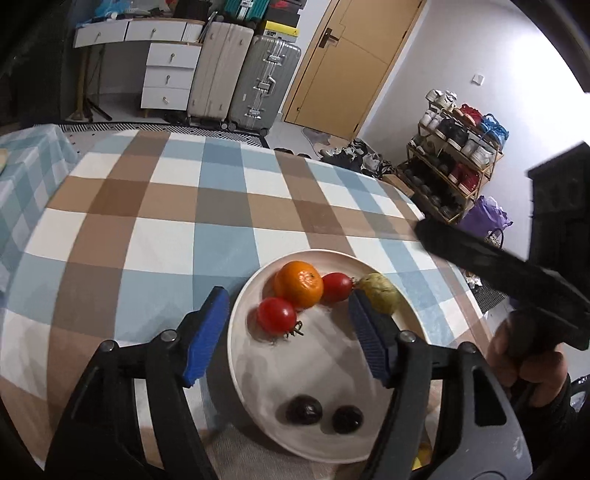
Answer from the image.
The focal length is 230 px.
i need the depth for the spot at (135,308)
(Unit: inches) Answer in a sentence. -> In camera coordinates, the spot at (135,308) has a depth of 5.6 in.
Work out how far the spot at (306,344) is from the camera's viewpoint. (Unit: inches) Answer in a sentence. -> The distance from the camera to the spot at (306,344) is 6.9 in.
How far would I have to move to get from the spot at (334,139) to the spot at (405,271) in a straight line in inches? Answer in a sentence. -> From the spot at (334,139) to the spot at (405,271) it is 92.0 in.
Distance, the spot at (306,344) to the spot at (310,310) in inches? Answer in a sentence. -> The distance of the spot at (306,344) from the spot at (310,310) is about 1.3 in.
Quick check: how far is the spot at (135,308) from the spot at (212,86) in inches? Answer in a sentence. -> The actual distance between the spot at (135,308) and the spot at (212,86) is close to 61.9 in.
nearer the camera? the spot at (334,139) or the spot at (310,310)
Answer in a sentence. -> In this photo, of the spot at (334,139) and the spot at (310,310), the one closer to the camera is the spot at (310,310).
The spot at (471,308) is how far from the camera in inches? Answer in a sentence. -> The spot at (471,308) has a depth from the camera of 12.2 in.
